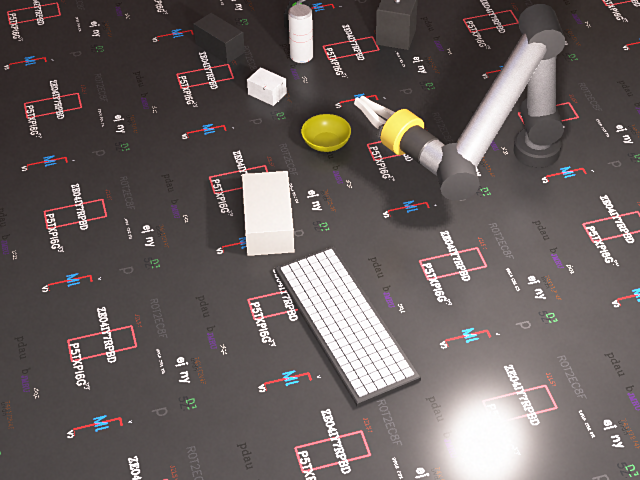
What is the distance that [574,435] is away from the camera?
2168 millimetres

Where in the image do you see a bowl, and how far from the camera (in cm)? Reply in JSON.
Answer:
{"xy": [326, 132], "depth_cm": 269.3}

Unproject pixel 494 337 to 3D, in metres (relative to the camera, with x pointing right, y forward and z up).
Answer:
(0.327, 2.315, -0.182)

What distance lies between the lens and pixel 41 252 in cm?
247.5

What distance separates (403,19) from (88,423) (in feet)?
3.931

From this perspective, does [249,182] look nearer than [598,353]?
No

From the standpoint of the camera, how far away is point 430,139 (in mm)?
2362

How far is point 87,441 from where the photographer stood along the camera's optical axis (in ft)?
7.133

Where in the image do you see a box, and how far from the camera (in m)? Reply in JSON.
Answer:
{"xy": [219, 38], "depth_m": 2.826}

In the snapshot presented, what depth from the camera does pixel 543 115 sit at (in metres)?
2.530

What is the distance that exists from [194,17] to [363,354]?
3.596 ft

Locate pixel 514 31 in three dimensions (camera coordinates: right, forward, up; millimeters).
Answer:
(460, 2925, 493)

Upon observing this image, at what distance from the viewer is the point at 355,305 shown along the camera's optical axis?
2.351m

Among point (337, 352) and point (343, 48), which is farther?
point (343, 48)

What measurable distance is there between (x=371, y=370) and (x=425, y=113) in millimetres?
725

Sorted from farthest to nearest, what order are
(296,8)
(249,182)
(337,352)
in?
(296,8), (249,182), (337,352)

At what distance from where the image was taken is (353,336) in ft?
7.547

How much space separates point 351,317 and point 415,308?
0.422 ft

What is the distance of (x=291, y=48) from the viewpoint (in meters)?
2.836
